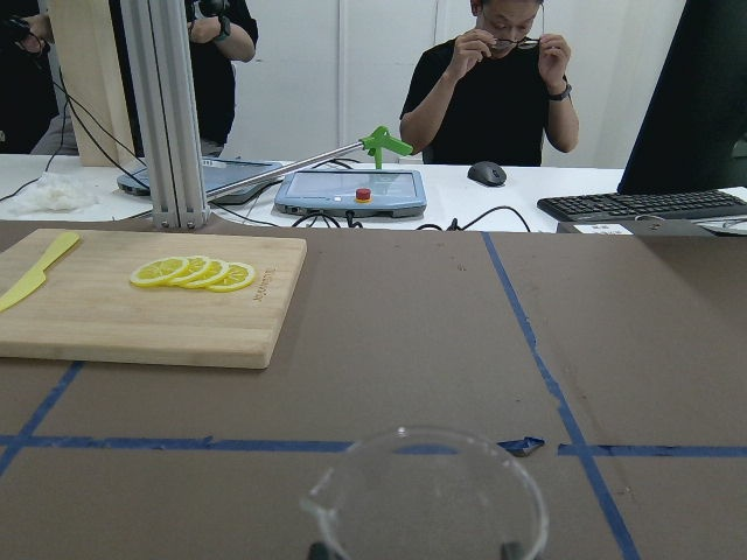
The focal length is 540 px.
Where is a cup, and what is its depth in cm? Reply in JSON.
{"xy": [418, 492], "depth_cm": 34.6}
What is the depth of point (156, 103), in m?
0.623
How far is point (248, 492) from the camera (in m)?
0.342
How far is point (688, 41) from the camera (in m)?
0.667
